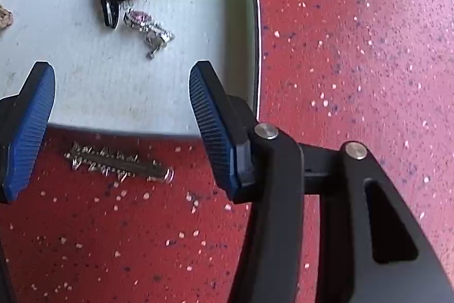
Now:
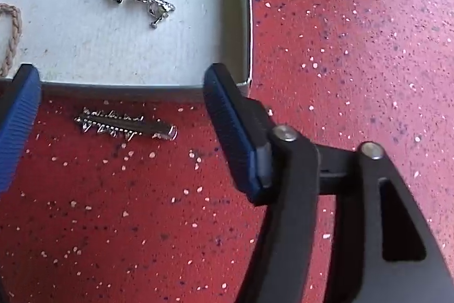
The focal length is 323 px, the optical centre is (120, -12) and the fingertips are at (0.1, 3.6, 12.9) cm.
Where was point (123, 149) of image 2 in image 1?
[116, 188]
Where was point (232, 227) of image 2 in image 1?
[228, 271]
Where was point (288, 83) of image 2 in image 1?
[296, 123]
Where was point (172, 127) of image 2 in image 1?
[169, 169]
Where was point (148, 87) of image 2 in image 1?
[144, 124]
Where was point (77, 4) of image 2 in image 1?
[68, 27]
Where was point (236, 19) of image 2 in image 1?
[241, 48]
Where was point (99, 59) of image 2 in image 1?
[91, 90]
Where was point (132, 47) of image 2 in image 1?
[127, 78]
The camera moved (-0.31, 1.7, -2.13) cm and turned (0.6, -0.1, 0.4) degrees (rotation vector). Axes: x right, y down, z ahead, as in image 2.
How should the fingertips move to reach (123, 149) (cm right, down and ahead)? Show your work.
Same point in image 1: (116, 188)
Lens distortion: too large to triangulate
Depth ≈ 17.4 cm
Right of the camera ≈ 0.2 cm
Down from the camera ≈ 9.5 cm
Offset = (right, down, depth) - fingertips = (0.2, 9.5, 17.4) - (0.1, 3.6, 12.9) = (0.1, 5.9, 4.5) cm
If I closed now, would that point be between the fingertips? no
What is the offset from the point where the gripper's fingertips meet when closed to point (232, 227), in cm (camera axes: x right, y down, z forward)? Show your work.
Same point in image 1: (228, 271)
Lens distortion: too large to triangulate
Depth ≈ 12.8 cm
Right of the camera ≈ 5.9 cm
Down from the camera ≈ 12.6 cm
Offset = (right, down, depth) - fingertips = (5.9, 12.6, 12.8) - (0.1, 3.6, 12.9) = (5.8, 9.0, -0.1) cm
If I closed now, would that point be between the fingertips? no
